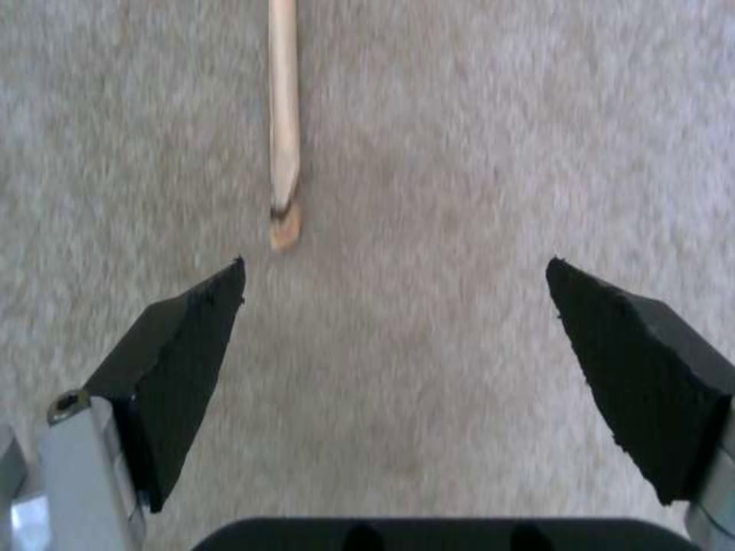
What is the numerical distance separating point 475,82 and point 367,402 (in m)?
0.164

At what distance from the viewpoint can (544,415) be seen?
0.763 ft

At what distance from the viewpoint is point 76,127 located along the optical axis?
224 millimetres

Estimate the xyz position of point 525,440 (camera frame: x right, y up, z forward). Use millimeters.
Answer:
(101, -79, 234)

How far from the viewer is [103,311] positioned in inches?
9.04

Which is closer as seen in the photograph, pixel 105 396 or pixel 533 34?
pixel 105 396

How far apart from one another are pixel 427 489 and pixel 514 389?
0.241ft

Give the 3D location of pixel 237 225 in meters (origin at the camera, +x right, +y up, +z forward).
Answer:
(-0.079, 0.023, 0.229)

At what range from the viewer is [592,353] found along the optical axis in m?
0.100

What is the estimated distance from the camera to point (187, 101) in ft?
0.726

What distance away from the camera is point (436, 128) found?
0.748 feet

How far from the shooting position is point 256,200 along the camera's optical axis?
22.9 cm

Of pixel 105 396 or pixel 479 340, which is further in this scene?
pixel 479 340

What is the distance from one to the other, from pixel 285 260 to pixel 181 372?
0.488 ft

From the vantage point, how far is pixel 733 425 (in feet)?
0.220

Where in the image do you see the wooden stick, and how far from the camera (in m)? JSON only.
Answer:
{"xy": [284, 115], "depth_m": 0.216}

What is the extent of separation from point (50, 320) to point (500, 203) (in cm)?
28.5
